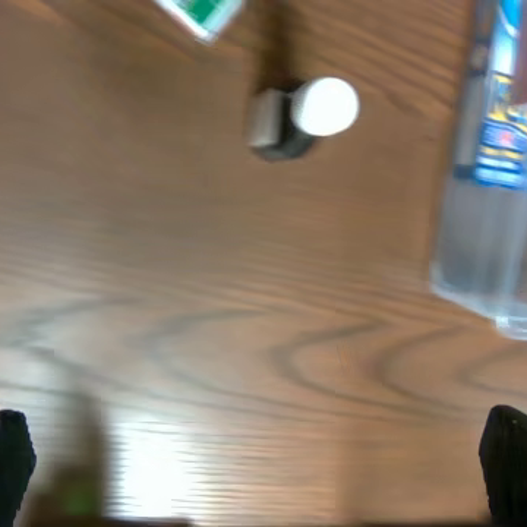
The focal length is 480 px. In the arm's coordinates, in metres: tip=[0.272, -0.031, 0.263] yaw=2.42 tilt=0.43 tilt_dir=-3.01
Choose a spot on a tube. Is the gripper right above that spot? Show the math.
Tube: pixel (302, 113)
Where the gripper would land: (138, 259)
Gap right in the picture ≈ 0.085 m
Gap up in the picture ≈ 0.094 m
Picture right, in the arm's axes = (cos(yaw), sin(yaw)) = (cos(2.42), sin(2.42)) = (-0.751, 0.661)
Picture up, in the arm's axes = (-sin(yaw), cos(yaw)) = (-0.661, -0.751)
Move = gap right × picture right + gap up × picture up = 0.085 × (-0.751, 0.661) + 0.094 × (-0.661, -0.751) = (-0.126, -0.014) m
New position = tip + move = (0.272, -0.031) + (-0.126, -0.014) = (0.146, -0.045) m
Distance to move = √((-0.126)² + (-0.014)²) = 0.127 m
Lined up (within 0.02 m)? 0.127 ≥ 0.02, so no
